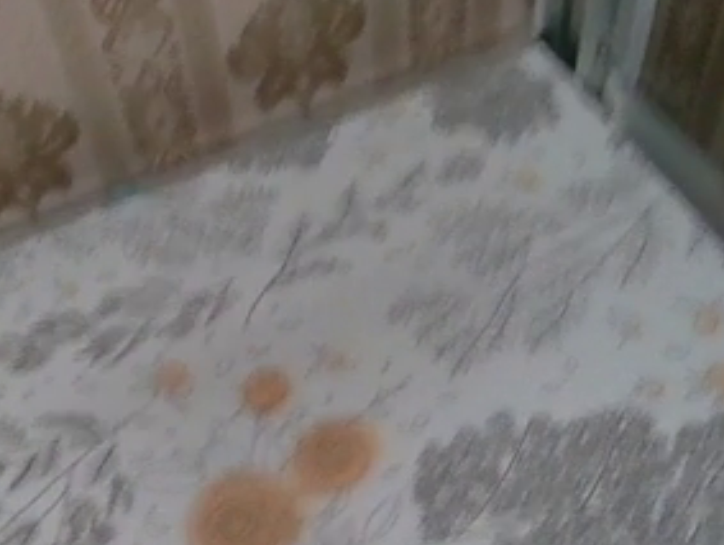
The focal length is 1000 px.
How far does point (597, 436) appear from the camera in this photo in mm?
362

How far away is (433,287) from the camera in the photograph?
407 mm

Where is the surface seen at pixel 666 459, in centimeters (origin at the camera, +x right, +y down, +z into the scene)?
(10.3, 6.5, 35.6)

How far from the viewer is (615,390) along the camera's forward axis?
1.227ft

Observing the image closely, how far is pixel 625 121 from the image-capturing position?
19.55 inches

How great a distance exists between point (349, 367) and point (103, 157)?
16.6cm

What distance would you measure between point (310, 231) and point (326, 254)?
14 mm

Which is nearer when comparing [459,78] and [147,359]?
[147,359]

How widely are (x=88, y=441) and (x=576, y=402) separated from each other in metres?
0.181

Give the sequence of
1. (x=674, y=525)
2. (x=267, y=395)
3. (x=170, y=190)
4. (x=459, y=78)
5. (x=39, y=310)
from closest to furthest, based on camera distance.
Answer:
1. (x=674, y=525)
2. (x=267, y=395)
3. (x=39, y=310)
4. (x=170, y=190)
5. (x=459, y=78)

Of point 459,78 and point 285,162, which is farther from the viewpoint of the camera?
point 459,78

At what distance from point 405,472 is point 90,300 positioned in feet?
0.500

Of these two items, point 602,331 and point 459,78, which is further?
point 459,78

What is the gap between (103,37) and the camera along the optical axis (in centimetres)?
42.3

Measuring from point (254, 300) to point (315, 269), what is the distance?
0.094 feet

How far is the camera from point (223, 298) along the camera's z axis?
40.9 centimetres

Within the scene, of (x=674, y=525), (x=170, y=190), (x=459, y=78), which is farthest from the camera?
(x=459, y=78)

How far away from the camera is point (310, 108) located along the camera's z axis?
49.2cm

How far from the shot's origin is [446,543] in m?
0.337

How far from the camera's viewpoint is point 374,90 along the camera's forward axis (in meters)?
0.498

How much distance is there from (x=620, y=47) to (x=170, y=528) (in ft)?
1.027

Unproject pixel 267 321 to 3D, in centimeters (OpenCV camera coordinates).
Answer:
(-3.8, 2.0, 40.0)

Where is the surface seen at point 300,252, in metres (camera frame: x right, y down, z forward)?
(-0.026, -0.008, 0.423)
